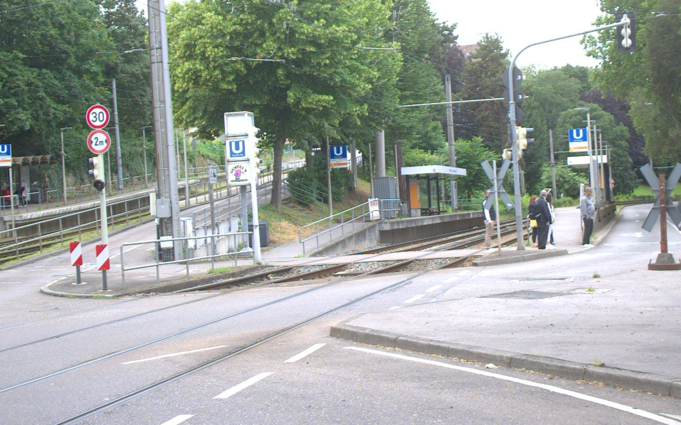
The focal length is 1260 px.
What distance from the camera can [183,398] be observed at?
397 inches

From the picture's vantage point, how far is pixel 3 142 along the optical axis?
70.3 metres

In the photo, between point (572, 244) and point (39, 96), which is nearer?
point (572, 244)

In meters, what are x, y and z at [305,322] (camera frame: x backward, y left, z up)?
(-16.62, 0.47, -1.45)

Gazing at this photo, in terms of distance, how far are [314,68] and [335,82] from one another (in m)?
1.37

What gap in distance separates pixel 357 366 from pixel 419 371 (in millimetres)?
741

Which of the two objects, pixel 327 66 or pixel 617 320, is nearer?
pixel 617 320

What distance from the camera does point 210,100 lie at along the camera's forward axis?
48.2m

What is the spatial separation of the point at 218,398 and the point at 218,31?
36.8 m

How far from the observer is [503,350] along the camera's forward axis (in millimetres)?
11746

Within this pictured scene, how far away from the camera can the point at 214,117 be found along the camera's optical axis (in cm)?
4798

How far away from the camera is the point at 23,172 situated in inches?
2283

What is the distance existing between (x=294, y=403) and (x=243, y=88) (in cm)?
3764

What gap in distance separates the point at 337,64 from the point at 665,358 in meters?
37.4

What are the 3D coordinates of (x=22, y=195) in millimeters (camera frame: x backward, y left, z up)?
(-58091, 14663, 788)

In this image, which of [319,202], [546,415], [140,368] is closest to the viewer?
[546,415]

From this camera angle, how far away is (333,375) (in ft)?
36.7

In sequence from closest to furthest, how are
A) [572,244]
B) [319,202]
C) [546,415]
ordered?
[546,415] < [572,244] < [319,202]

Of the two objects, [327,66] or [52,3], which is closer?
[327,66]

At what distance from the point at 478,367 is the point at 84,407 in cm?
359

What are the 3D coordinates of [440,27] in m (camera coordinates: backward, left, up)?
(-74.19, -5.92, 10.85)

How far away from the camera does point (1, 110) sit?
6345 centimetres

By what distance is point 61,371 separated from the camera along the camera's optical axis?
12.6 metres
